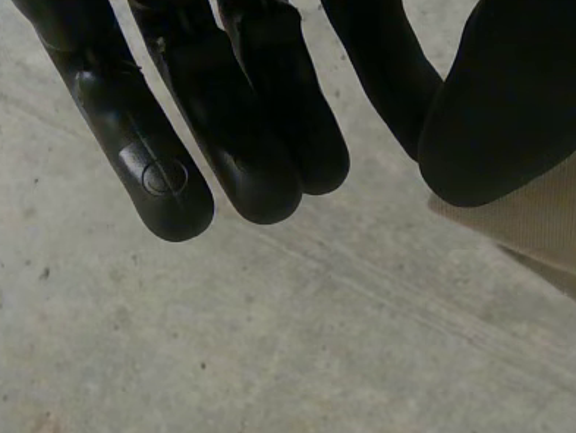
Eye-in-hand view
What depth would a depth sensor at the camera report for the surface at (220, 260), in inches?
20.7 inches

What depth would a depth sensor at the camera report for the surface at (358, 162), in inches?
21.1 inches

What depth would a depth sensor at the camera report for the surface at (443, 49), in inches?
21.9 inches

What depth would a depth sensor at the camera report for the surface at (416, 270), in inches?
19.8 inches

What depth would a depth sensor at the camera report for the surface at (0, 175), in inches?
22.6 inches

